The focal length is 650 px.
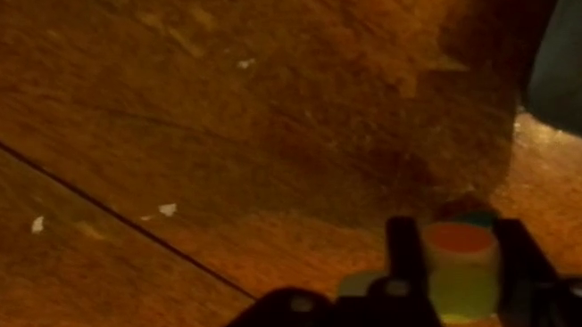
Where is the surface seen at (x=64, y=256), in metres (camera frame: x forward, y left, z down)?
(0.204, 0.069, 0.029)

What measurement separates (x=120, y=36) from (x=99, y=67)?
0.011 metres

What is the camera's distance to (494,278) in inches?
5.93

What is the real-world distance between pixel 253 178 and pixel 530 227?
8.4cm

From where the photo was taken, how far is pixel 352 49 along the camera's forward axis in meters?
0.179

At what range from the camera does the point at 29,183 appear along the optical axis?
19.6cm

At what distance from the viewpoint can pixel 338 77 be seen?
18.1 cm

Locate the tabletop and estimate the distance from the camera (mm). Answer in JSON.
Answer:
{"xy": [112, 49], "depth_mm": 182}

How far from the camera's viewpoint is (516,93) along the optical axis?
18.0 cm

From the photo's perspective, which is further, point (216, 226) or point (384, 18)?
point (216, 226)

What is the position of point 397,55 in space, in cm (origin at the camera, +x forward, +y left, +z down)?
(17.9, -2.9, -2.9)

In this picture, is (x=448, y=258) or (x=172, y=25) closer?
(x=448, y=258)

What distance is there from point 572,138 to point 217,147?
0.102 m

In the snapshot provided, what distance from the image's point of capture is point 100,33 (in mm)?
181

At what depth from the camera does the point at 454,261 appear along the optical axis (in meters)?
0.147

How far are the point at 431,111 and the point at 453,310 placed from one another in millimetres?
60

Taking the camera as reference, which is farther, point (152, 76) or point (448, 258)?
point (152, 76)

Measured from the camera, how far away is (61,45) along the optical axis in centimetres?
18.3
